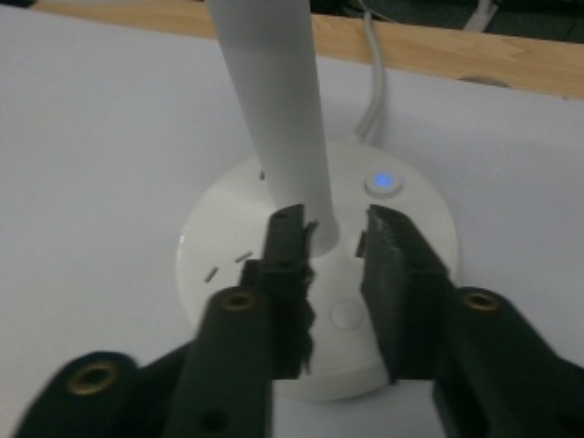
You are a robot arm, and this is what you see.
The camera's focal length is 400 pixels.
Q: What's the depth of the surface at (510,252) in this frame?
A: Around 178 millimetres.
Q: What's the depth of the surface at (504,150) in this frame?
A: Around 216 millimetres.
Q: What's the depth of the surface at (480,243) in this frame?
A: Around 183 millimetres.
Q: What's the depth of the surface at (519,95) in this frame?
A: Around 243 millimetres.
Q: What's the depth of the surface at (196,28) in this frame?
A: Around 382 millimetres.
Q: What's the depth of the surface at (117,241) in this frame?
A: Around 216 millimetres.
